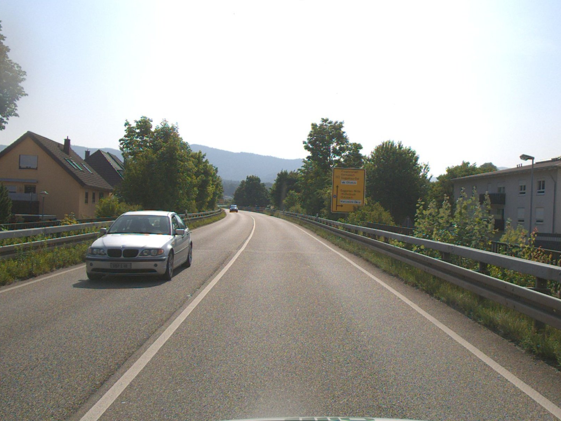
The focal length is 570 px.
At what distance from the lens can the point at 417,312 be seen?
8.50 meters

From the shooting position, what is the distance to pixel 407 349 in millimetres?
6405

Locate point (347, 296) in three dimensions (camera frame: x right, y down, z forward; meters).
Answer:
(1.21, 1.47, 10.16)

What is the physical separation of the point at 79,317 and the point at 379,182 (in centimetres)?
6274

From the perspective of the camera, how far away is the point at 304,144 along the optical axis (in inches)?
2415

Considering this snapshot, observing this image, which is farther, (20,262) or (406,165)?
(406,165)

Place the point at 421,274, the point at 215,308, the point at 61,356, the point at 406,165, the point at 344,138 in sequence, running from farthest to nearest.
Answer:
1. the point at 406,165
2. the point at 344,138
3. the point at 421,274
4. the point at 215,308
5. the point at 61,356

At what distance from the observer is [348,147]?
6018cm

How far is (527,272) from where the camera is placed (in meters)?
7.20

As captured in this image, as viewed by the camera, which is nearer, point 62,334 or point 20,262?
point 62,334

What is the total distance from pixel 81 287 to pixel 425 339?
23.3 feet

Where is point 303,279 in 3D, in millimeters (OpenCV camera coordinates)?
(516, 1447, 12478)

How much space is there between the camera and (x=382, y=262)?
1464 centimetres

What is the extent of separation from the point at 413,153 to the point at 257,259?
56202 millimetres

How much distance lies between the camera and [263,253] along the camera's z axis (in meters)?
19.6

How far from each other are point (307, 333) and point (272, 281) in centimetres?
499

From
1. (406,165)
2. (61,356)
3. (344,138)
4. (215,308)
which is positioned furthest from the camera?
(406,165)

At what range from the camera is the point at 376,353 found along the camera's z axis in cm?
611

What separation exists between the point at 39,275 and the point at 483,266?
9.30m

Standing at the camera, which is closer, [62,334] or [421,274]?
[62,334]

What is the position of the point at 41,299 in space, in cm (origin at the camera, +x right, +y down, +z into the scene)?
(-402, 142, 970)

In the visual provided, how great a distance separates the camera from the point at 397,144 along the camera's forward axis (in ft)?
234

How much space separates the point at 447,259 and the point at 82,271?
854cm
